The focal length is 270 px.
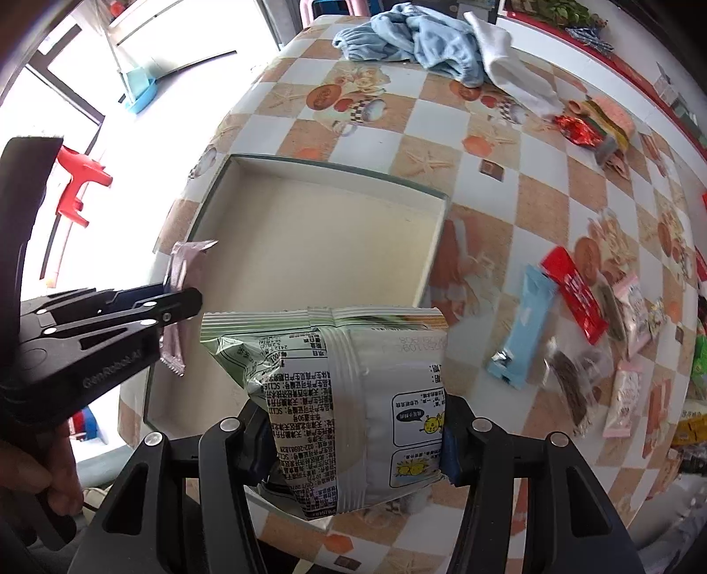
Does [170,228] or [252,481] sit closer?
[252,481]

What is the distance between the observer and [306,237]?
0.217m

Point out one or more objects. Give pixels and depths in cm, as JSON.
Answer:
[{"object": "pink wrapper", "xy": [181, 282], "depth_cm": 15.2}, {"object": "worktop", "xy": [543, 198], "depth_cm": 20.2}, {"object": "light blue bar", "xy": [525, 322], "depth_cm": 18.1}, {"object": "red packet", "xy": [574, 296], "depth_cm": 17.6}, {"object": "box", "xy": [437, 230], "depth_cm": 17.6}, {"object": "green-and-white snack bag", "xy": [353, 389], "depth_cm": 7.8}]

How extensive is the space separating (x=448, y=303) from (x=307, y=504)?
0.563 feet

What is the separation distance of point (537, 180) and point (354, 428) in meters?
0.271

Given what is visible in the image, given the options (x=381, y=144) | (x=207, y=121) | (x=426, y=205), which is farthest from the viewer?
(x=207, y=121)

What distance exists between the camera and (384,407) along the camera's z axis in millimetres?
79

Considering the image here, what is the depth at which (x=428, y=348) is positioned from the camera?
0.091 m

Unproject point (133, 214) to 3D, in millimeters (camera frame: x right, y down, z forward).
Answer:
(-306, -120, 267)

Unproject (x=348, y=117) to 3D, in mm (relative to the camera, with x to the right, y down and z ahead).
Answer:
(-8, -194, 239)

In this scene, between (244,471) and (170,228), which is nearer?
(244,471)

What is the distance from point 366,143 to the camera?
0.758ft

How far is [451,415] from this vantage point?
0.087 meters

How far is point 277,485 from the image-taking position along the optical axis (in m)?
0.077

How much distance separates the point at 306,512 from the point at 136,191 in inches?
16.90

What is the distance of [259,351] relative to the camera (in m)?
0.083

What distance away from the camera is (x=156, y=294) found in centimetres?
15.0

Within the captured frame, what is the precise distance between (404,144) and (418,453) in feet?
0.819
